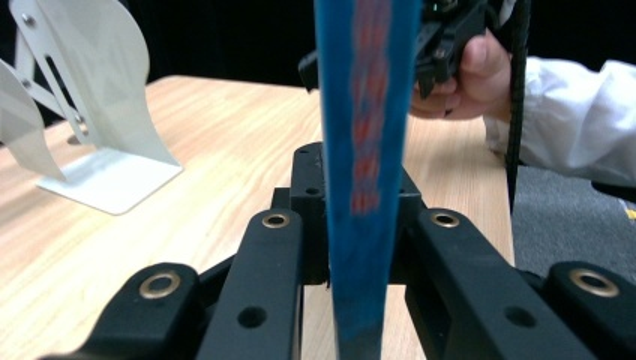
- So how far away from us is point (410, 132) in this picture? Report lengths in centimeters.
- 41.2 cm.
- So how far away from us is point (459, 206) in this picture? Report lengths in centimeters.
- 29.4 cm.
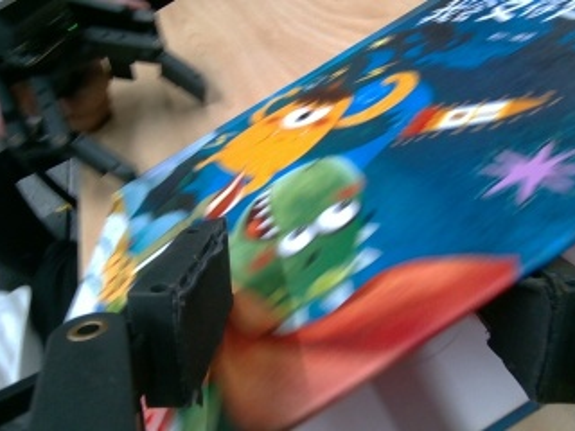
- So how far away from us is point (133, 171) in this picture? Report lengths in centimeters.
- 25.1 cm.
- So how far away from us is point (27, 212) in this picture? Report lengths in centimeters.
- 44.0 cm.
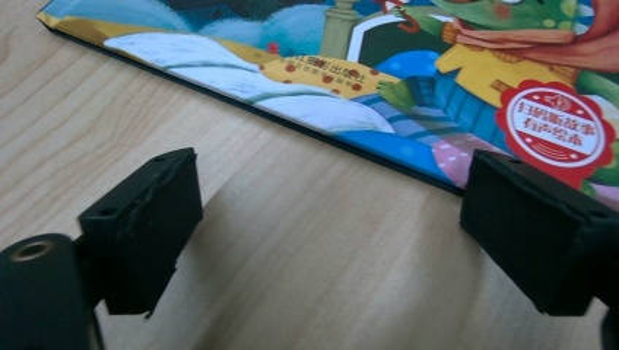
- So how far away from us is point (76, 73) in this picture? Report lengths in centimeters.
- 12.3 cm.
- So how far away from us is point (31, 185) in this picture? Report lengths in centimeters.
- 10.4 cm.
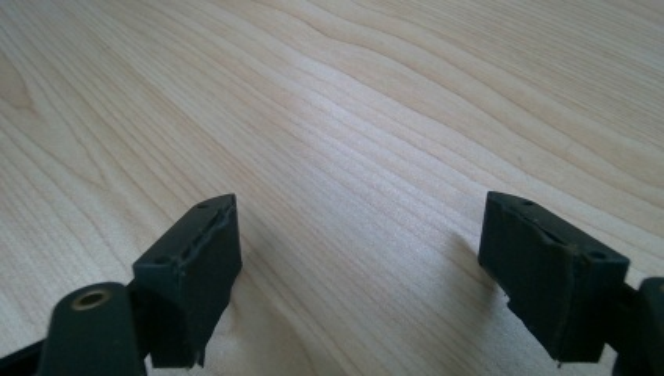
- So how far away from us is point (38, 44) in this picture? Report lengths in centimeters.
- 14.7 cm.
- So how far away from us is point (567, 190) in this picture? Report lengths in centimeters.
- 11.7 cm.
